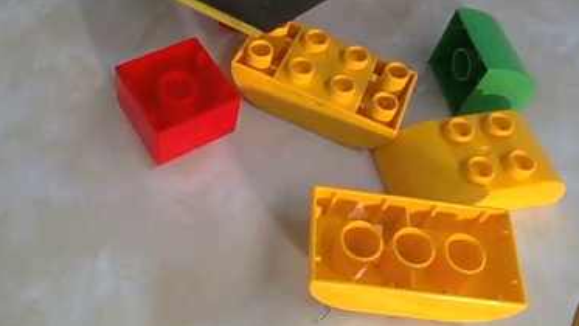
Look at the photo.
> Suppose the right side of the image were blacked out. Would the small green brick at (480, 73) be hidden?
Yes.
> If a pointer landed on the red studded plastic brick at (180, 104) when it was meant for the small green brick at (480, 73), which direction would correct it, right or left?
Right.
